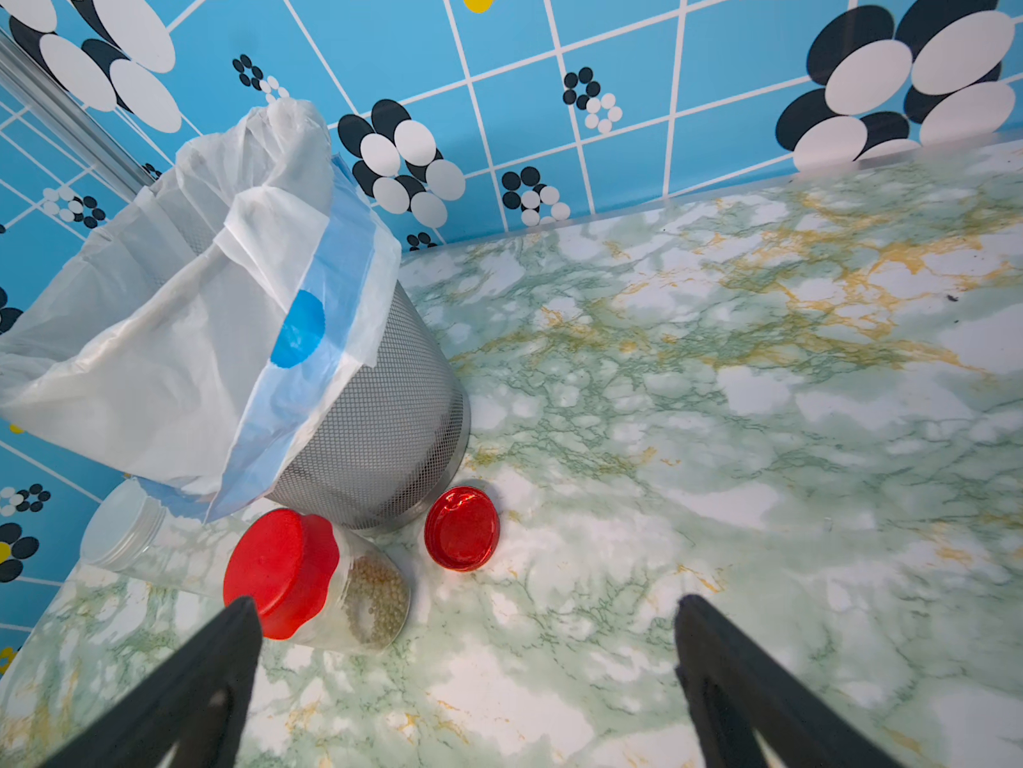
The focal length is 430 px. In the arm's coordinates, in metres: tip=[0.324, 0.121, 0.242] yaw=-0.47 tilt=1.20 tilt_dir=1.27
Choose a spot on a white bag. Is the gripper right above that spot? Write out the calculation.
White bag: at (148, 369)
Going straight down, the gripper lands at: (611, 713)
Gap right in the image ≈ -0.149 m
Gap up in the image ≈ 0.106 m
Image right, in the arm's axes = (cos(yaw), sin(yaw)) = (cos(-0.47), sin(-0.47)) = (0.892, -0.453)
Image up, in the arm's axes = (-sin(yaw), cos(yaw)) = (0.453, 0.892)
Move = gap right × image right + gap up × image up = -0.149 × (0.892, -0.453) + 0.106 × (0.453, 0.892) = (-0.085, 0.162) m
Goal = tip + move = (0.324, 0.121) + (-0.085, 0.162) = (0.239, 0.283) m
Length of the move = √((-0.085)² + 0.162²) = 0.183 m
Lined up (within 0.02 m)? 0.183 ≥ 0.02, so no
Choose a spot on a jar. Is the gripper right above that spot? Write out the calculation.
Jar: at (327, 590)
Going straight down, the gripper lands at: (611, 713)
Gap right in the image ≈ -0.148 m
Gap up in the image ≈ 0.055 m
Image right, in the arm's axes = (cos(yaw), sin(yaw)) = (cos(-0.47), sin(-0.47)) = (0.892, -0.453)
Image up, in the arm's axes = (-sin(yaw), cos(yaw)) = (0.453, 0.892)
Move = gap right × image right + gap up × image up = -0.148 × (0.892, -0.453) + 0.055 × (0.453, 0.892) = (-0.107, 0.116) m
Goal = tip + move = (0.324, 0.121) + (-0.107, 0.116) = (0.217, 0.237) m
Length of the move = √((-0.107)² + 0.116²) = 0.158 m
Lined up (within 0.02 m)? 0.158 ≥ 0.02, so no
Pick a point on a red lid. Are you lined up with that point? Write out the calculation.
Red lid: at (285, 555)
Going straight down, the gripper lands at: (611, 713)
Gap right in the image ≈ -0.164 m
Gap up in the image ≈ 0.068 m
Image right, in the arm's axes = (cos(yaw), sin(yaw)) = (cos(-0.47), sin(-0.47)) = (0.892, -0.453)
Image up, in the arm's axes = (-sin(yaw), cos(yaw)) = (0.453, 0.892)
Move = gap right × image right + gap up × image up = -0.164 × (0.892, -0.453) + 0.068 × (0.453, 0.892) = (-0.115, 0.135) m
Goal = tip + move = (0.324, 0.121) + (-0.115, 0.135) = (0.209, 0.256) m
Length of the move = √((-0.115)² + 0.135²) = 0.177 m
Lined up (within 0.02 m)? 0.177 ≥ 0.02, so no
